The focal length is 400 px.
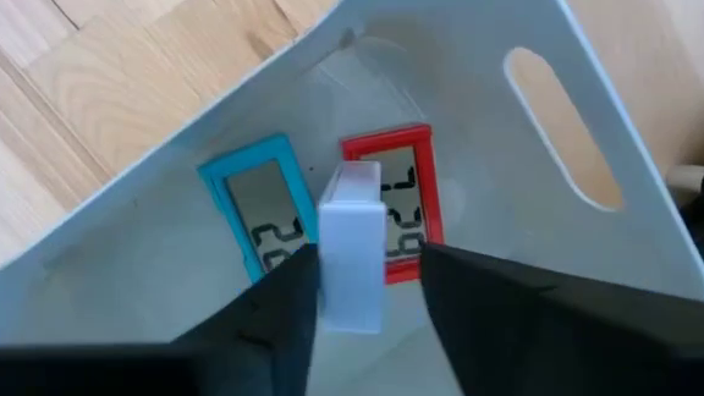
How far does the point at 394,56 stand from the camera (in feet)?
0.54

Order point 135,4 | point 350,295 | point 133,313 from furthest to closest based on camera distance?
point 133,313, point 135,4, point 350,295

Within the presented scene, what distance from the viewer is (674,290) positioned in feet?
0.37

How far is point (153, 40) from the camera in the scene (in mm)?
150

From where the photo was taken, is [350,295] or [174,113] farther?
[174,113]

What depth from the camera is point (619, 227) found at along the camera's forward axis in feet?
0.39

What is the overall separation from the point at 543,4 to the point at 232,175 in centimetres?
11.9

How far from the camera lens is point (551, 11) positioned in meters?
0.09

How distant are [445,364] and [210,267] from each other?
10.8 cm

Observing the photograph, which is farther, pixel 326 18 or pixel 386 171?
pixel 386 171

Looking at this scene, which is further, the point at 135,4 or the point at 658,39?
the point at 658,39

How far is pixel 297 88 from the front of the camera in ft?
0.53

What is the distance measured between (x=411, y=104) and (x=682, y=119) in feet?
0.43

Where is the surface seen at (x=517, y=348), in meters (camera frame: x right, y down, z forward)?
(0.025, 0.023, 0.061)

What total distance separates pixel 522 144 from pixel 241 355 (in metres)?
0.14

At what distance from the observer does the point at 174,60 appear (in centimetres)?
15.3

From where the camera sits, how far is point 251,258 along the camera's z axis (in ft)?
0.54

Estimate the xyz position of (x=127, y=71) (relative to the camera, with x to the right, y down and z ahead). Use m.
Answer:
(-0.088, -0.049, 0.151)

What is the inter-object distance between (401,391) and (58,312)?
0.492 feet

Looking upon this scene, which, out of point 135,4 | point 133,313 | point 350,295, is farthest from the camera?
point 133,313

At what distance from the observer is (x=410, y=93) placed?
16.8 cm

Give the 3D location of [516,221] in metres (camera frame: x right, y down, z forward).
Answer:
(0.075, 0.011, 0.184)

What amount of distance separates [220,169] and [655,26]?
0.20 m
